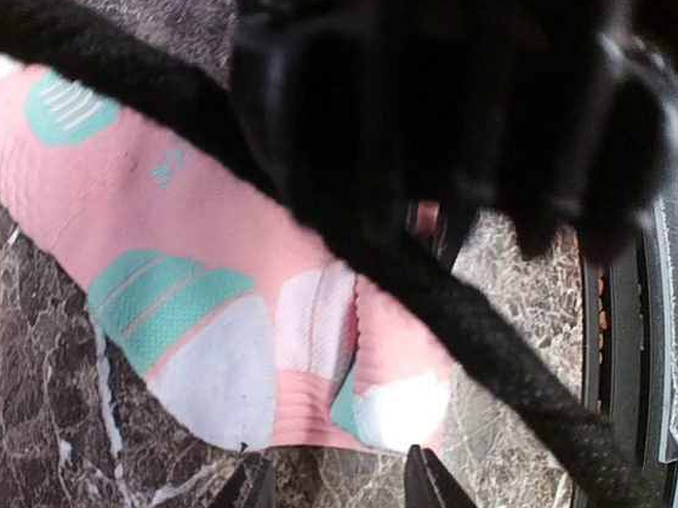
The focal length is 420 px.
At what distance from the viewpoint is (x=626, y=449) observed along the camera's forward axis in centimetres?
15.4

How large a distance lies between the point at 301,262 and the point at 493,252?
0.082 metres

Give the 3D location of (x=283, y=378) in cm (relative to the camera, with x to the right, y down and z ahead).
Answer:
(-1.8, 4.2, 13.4)

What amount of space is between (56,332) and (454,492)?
15.4cm

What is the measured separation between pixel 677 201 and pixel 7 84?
37.2 cm

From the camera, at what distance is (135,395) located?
13.9 cm

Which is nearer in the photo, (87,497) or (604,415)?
(87,497)

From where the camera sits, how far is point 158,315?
133mm

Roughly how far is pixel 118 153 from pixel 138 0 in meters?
0.100

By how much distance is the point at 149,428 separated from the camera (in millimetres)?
137

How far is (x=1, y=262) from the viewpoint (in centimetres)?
14.2

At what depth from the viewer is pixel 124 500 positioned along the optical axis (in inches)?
5.05

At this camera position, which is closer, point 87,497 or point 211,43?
point 87,497

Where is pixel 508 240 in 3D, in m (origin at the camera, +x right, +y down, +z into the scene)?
(0.073, -0.006, 0.170)

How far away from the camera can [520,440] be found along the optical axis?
151 millimetres

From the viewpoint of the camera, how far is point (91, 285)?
141 mm
